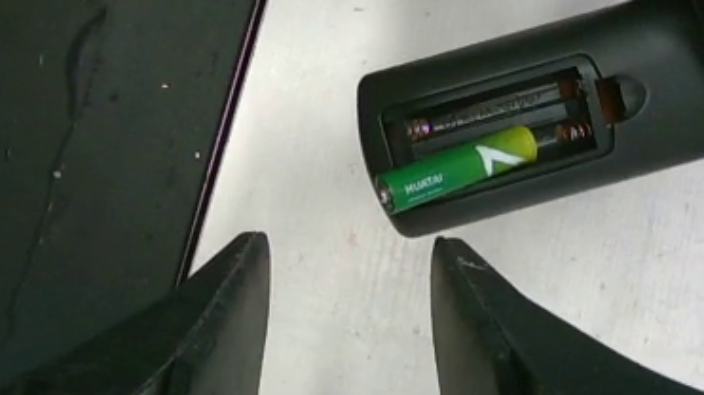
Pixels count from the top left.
(1) Approaching the green battery at column 471, row 166 to sweep it apart from the remote at column 651, row 90: come at it from the right or left, in camera terms?
Solution: right
(2) If this photo were rotated 180 degrees, which side of the remote at column 651, row 90 would the green battery at column 471, row 166 be on: right or left?
Solution: right
